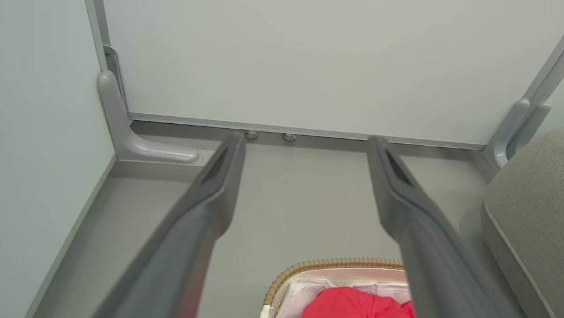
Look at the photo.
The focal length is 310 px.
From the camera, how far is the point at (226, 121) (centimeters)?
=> 73.0 centimeters
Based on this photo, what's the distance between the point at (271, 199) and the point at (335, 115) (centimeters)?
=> 25.3 centimeters
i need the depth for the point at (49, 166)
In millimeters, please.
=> 404 millimeters
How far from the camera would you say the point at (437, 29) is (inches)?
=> 23.3 inches
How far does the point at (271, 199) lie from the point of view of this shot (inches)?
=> 27.1 inches
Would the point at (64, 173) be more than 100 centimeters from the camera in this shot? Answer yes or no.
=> no
